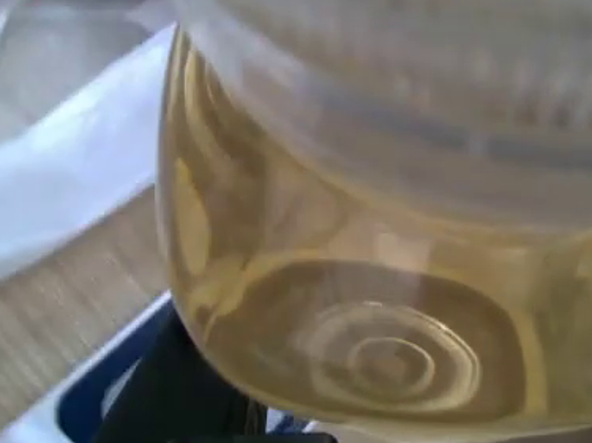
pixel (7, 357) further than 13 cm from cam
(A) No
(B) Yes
B
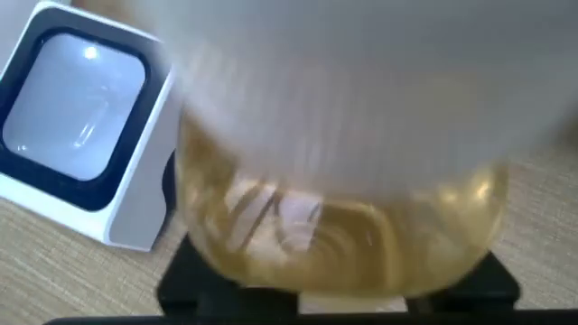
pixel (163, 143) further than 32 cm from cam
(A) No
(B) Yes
A
